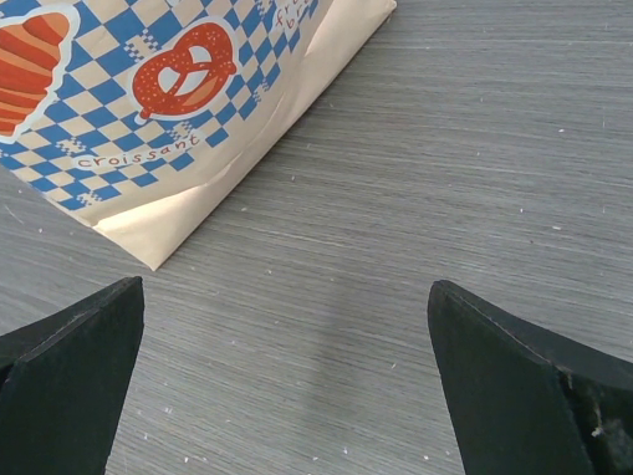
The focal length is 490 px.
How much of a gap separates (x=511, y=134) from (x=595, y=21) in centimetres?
9.5

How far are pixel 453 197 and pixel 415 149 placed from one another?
4.3 centimetres

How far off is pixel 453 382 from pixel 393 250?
0.613 ft

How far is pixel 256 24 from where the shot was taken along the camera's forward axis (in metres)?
0.26

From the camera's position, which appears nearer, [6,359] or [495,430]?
[6,359]

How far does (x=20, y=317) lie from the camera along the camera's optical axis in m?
0.39

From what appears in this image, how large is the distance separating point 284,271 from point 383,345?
8.2 centimetres

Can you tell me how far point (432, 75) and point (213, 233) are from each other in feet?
0.63

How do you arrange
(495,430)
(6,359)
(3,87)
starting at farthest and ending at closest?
1. (3,87)
2. (495,430)
3. (6,359)

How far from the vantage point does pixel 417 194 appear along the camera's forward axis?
321mm

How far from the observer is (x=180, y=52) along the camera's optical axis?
0.23m

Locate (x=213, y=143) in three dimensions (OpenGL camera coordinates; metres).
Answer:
(-0.062, 0.057, -0.292)

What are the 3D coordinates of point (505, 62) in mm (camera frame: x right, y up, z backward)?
(127, 118, -333)

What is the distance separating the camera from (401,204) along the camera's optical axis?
322 mm

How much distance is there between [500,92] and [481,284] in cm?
13.1

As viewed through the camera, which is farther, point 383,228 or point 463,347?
point 383,228

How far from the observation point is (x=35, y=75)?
19.0 centimetres

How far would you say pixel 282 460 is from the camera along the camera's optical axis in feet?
0.95

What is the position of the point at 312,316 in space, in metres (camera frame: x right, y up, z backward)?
(-0.003, -0.050, -0.314)

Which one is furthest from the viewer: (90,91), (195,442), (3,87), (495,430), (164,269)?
(164,269)

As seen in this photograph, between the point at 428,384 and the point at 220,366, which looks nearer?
the point at 428,384

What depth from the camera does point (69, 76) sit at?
19.8 cm

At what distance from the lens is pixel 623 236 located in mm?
276
